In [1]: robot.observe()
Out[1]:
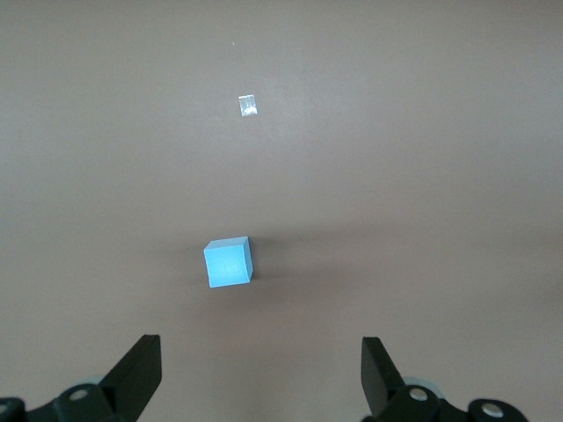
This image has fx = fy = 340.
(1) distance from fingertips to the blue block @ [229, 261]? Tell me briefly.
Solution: 35.3 cm in a straight line.
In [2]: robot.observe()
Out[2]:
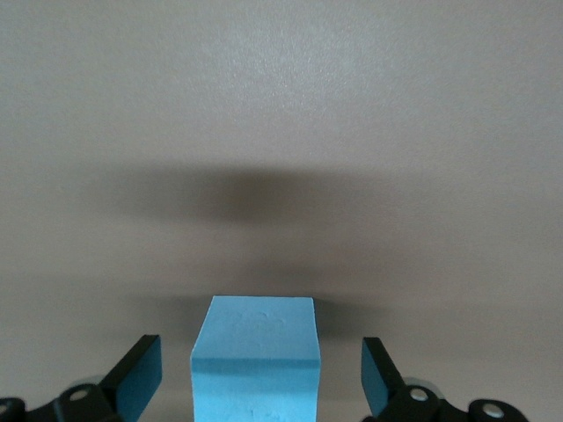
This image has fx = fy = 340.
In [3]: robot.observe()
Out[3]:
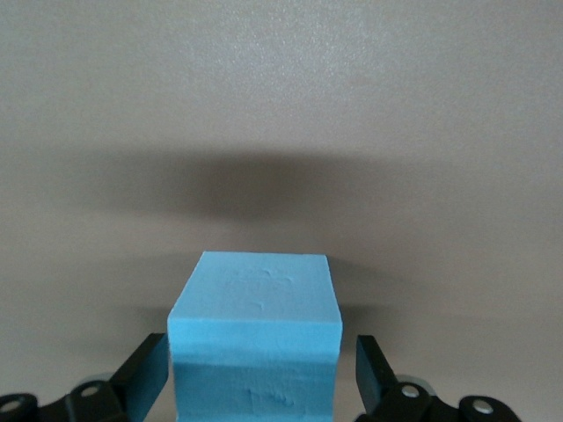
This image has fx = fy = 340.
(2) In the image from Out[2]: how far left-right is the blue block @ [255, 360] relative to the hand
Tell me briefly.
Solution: Best guess: 0.2 cm left.
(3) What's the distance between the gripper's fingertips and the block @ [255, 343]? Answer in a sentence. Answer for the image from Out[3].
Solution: The block @ [255, 343] is 5.2 cm away.
